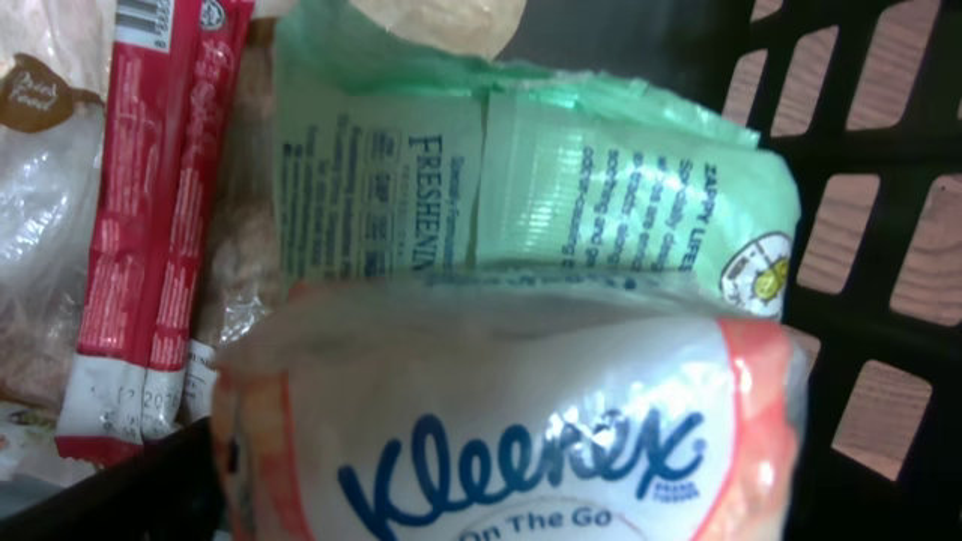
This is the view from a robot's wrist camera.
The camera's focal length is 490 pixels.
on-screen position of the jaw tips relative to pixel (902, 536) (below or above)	above
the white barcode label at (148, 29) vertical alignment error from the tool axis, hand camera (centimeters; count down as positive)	-7.4
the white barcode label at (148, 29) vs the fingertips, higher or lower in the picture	higher
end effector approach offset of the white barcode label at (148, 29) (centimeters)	6.6
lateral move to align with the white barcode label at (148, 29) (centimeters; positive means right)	-8.4
